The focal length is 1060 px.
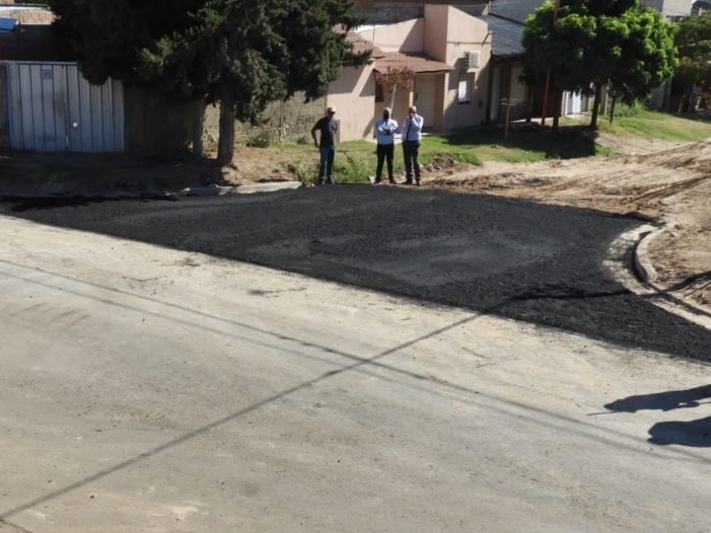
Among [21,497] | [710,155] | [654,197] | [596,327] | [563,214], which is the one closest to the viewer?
[21,497]

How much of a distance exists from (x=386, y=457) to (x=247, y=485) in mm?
1159

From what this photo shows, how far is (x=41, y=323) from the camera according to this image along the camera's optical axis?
35.3 ft

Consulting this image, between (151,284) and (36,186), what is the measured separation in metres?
7.74

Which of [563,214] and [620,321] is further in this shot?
[563,214]

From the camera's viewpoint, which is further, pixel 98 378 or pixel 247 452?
pixel 98 378

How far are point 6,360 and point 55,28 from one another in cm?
1653

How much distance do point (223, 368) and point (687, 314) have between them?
5.68 m

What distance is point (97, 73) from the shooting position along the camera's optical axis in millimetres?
21013

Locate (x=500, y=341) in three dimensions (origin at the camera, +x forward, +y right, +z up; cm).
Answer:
(1109, 149, -79)

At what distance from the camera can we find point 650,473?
25.7 ft

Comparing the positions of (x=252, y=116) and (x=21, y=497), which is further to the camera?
(x=252, y=116)

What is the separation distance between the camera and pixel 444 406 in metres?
9.04

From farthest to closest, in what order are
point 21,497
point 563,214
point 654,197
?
point 654,197 > point 563,214 > point 21,497

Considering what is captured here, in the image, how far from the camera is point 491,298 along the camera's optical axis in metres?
12.7

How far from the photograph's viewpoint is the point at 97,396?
883 centimetres

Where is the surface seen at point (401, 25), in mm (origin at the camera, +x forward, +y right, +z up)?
(34188, 1385, 7539)

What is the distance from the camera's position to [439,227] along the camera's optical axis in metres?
16.5

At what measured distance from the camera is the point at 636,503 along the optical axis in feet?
23.9

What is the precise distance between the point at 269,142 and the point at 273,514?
63.5 ft

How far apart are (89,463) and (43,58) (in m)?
20.6

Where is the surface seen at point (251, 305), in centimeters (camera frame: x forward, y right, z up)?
(1193, -118, -44)

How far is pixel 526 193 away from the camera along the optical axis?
76.4 ft
